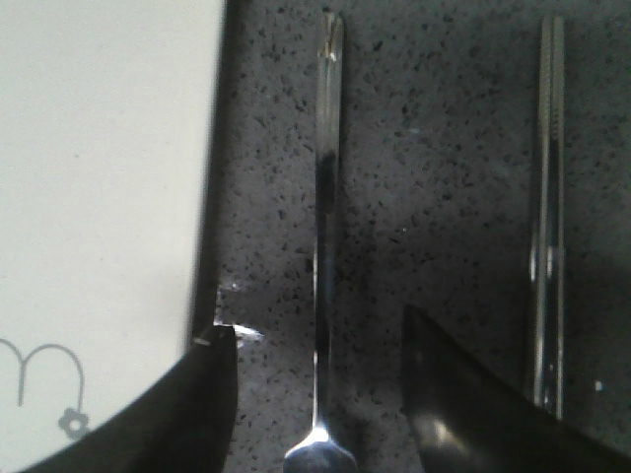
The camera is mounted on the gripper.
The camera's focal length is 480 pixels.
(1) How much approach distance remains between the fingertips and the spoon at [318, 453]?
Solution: ~0.03 m
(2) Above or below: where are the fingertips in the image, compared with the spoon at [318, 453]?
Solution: above
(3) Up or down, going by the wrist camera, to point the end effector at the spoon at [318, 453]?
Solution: down
